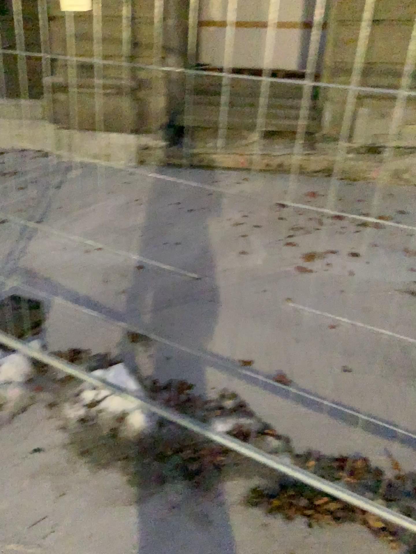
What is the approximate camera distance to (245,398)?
2178 mm

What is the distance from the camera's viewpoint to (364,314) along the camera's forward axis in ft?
9.90

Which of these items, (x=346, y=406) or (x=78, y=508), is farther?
(x=346, y=406)

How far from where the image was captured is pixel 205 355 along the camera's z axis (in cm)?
249

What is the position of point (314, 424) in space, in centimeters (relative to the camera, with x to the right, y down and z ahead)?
(48, 68, 204)

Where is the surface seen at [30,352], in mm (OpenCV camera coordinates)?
(-820, 380, 2123)

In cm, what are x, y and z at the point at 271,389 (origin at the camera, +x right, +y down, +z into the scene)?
(31, 58, 225)

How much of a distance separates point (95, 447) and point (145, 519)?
1.25 ft

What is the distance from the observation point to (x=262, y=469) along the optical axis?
1.79 m

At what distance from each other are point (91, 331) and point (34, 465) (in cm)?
99

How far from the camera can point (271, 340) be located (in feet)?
8.79

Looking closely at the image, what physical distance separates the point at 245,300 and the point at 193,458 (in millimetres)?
1419

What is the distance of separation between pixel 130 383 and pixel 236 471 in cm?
67

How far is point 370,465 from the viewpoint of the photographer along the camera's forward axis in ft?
6.07

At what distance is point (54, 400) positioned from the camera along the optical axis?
81.7 inches

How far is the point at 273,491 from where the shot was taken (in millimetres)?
1703

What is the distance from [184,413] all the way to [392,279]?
219 cm

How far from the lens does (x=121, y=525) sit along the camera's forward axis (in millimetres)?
1547

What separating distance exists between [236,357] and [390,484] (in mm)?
973
